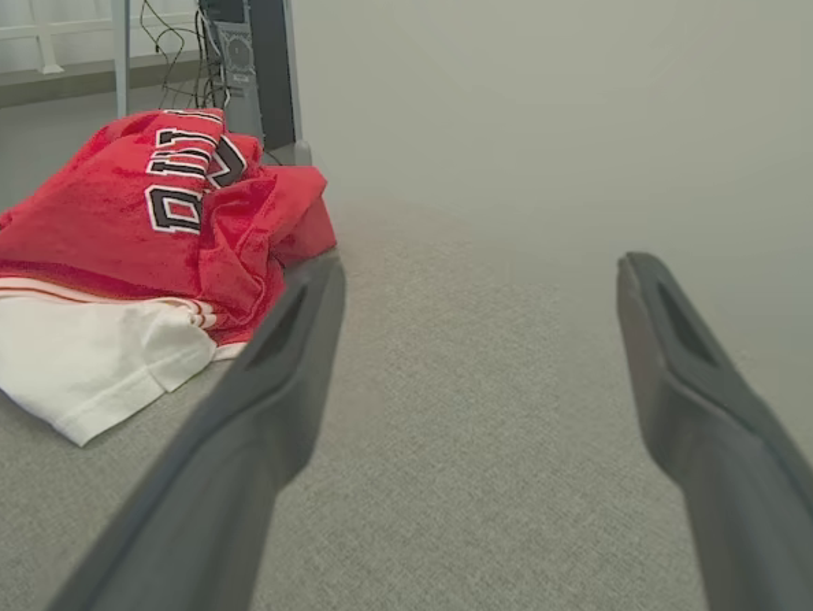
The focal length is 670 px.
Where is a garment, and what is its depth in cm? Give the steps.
Pixel: (129, 259)
Edges: (13, 402), (252, 136)
Span in pixels = sqrt((252 - 13)^2 + (402 - 136)^2) = 358 px
Physical span ≈ 19.9 cm
Distance = focal length * physical span / span in pixels = 670 * 19.9 / 358 = 37.2 cm
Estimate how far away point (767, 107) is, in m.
0.641
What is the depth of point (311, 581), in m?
0.242
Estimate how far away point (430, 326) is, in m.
0.404
